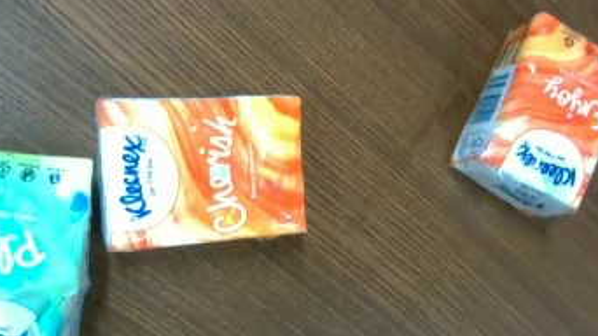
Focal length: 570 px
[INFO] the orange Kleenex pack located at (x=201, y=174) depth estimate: 0.20 meters.
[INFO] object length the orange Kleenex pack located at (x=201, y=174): 0.07 meters.
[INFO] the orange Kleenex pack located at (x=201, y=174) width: 0.05 meters.
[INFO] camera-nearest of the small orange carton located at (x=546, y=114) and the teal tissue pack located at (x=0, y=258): The teal tissue pack.
